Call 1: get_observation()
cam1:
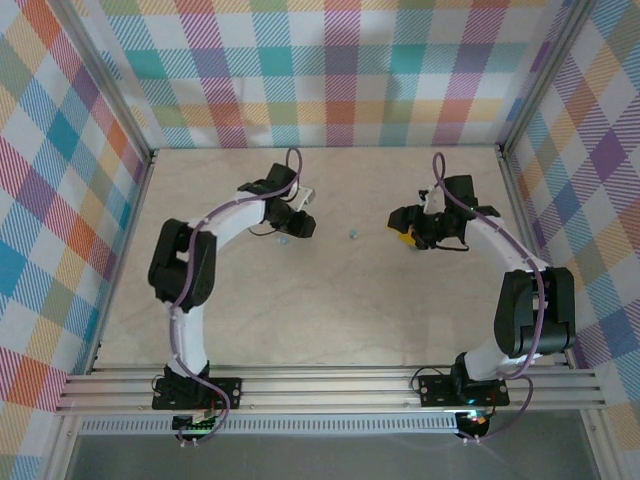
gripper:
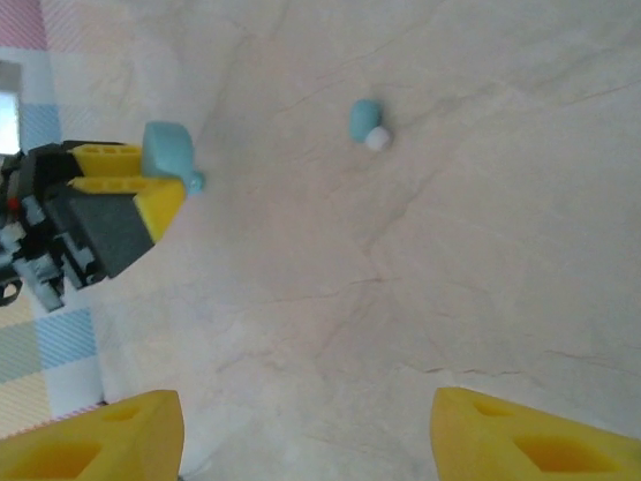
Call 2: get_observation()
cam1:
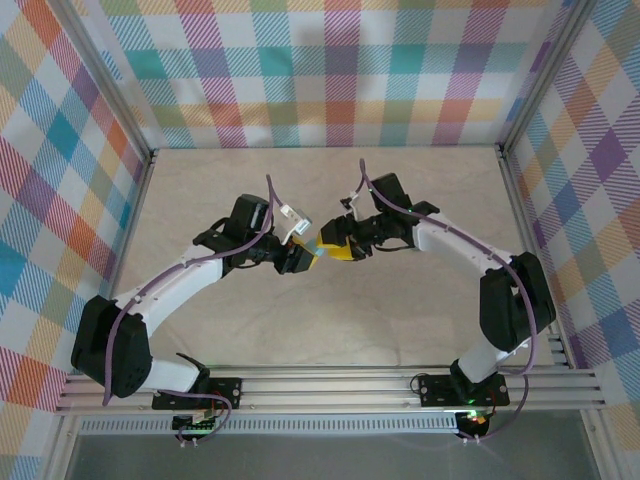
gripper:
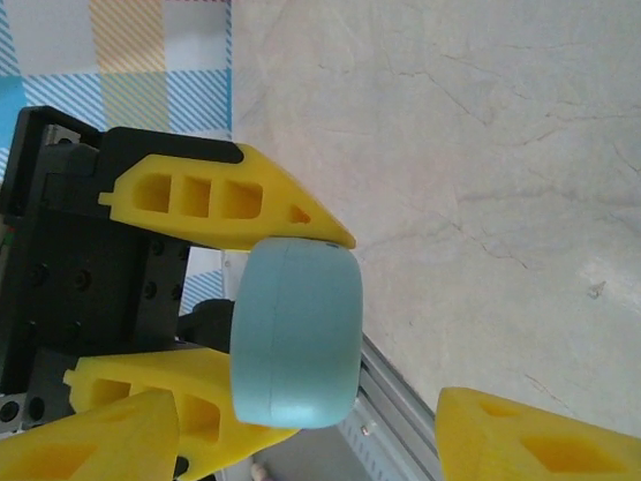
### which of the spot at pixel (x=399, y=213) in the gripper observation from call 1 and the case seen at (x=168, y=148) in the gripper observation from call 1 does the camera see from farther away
the case seen at (x=168, y=148) in the gripper observation from call 1

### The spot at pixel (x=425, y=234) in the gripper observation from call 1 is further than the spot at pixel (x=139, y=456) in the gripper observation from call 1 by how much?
15.2 cm

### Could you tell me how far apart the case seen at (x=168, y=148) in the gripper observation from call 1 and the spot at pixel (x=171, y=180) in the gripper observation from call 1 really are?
1.9 cm

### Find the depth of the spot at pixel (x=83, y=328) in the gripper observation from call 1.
77.1 cm

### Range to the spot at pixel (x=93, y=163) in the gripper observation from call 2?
12.6 cm

